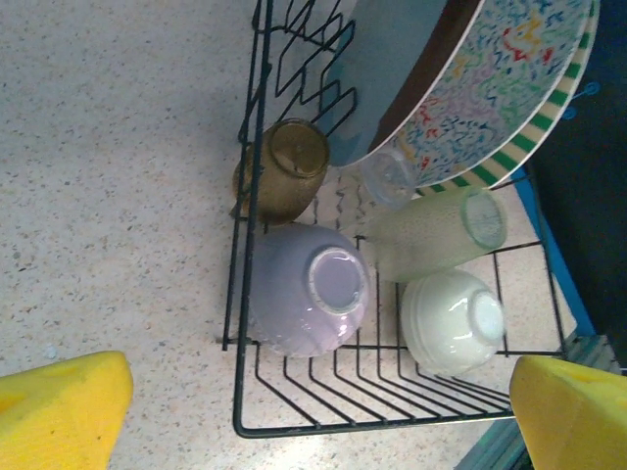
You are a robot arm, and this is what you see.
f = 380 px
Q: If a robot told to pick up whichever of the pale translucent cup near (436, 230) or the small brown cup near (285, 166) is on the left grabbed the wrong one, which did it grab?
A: the pale translucent cup
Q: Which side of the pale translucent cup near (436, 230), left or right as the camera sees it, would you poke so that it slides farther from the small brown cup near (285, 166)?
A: left
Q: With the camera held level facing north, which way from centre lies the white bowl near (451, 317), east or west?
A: east
